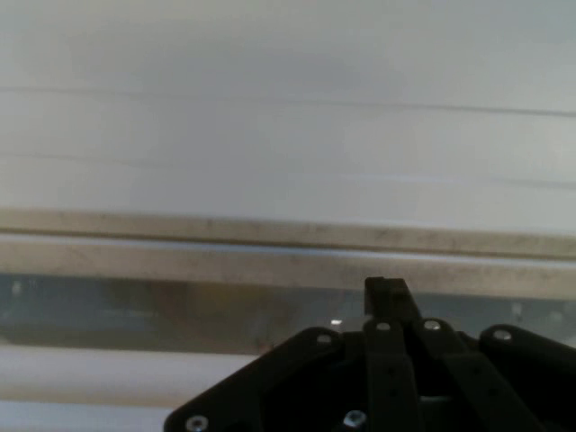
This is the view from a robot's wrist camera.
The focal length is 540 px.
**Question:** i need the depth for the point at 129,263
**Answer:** About 206 mm from the camera.

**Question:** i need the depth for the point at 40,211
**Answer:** About 188 mm from the camera.

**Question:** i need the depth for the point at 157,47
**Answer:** About 226 mm from the camera.

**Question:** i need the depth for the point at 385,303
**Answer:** About 156 mm from the camera.

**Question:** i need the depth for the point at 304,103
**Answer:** About 215 mm from the camera.

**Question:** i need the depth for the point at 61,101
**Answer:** About 211 mm from the camera.

